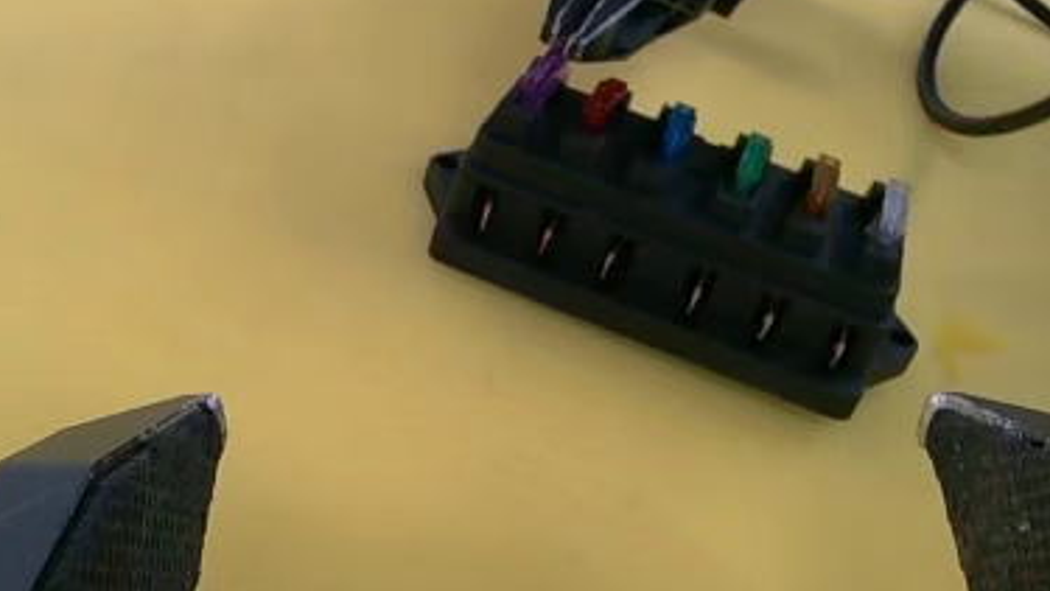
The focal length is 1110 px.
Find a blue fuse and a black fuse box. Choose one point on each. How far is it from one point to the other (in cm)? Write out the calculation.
Blue fuse: at (679, 116), depth ~ 23.0 cm
Black fuse box: at (634, 228), depth ~ 22.6 cm
Gap across the image ~ 2.6 cm
Depth gap = 23.0 - 22.6 = 0.4 cm
Straight-line distance = sqrt(gap across the image**2 + depth gap**2) = sqrt(2.6**2 + 0.4**2) = 2.6 cm
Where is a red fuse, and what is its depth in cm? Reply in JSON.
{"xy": [611, 96], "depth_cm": 23.1}
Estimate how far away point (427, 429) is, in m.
0.214
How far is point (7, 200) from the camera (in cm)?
23.4
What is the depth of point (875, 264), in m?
0.222
